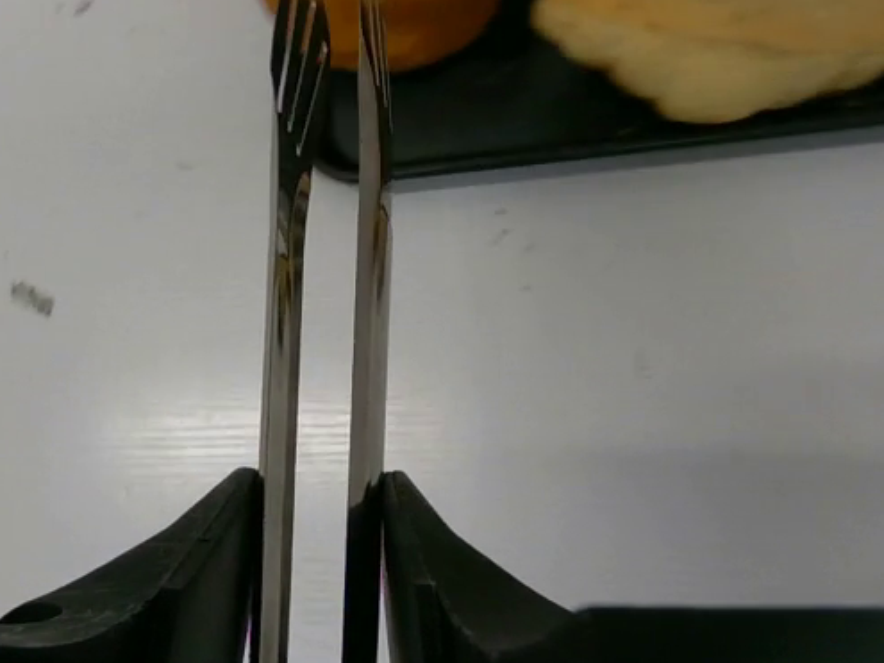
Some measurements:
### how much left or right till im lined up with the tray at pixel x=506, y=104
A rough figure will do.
Right: 8 centimeters.

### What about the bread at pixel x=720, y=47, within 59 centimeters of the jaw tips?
Yes.

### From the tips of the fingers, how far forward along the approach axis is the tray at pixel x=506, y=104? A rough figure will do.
23 centimeters.

